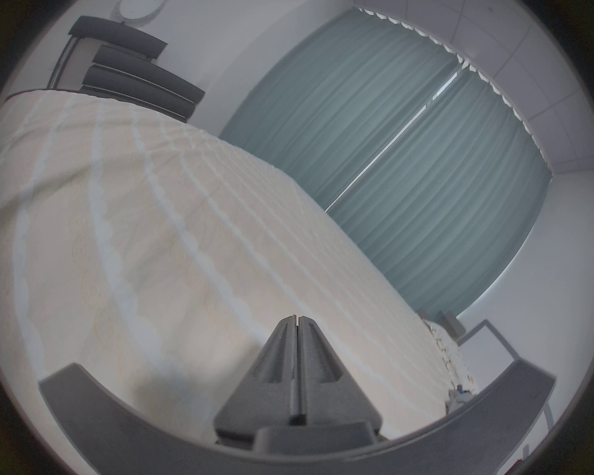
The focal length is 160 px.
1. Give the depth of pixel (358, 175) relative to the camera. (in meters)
1.28m.
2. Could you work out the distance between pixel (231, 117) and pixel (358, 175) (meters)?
1.67m or so.
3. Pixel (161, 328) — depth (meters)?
It's 0.08m away.
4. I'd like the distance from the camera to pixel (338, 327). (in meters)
Somewhere near 0.21m.
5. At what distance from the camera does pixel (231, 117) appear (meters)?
Somewhere near 1.61m.
